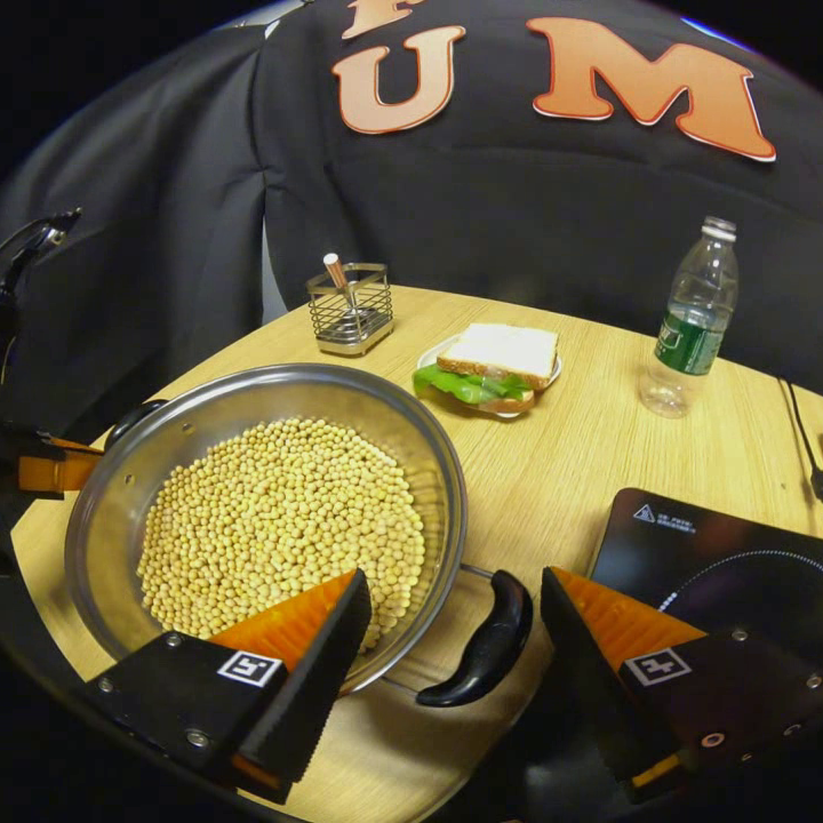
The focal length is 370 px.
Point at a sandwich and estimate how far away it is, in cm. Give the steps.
Pixel: (494, 367)
Edges: (437, 360), (552, 375)
Size in pixels = sqrt((552 - 437)**2 + (375 - 360)**2) = 116 px
True size ~ 10.8 cm
Depth = focal length * true size / size in pixels = 370 * 10.8 / 116 = 34.4 cm
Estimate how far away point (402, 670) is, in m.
0.17
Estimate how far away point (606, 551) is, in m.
0.17
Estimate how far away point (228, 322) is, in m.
0.69
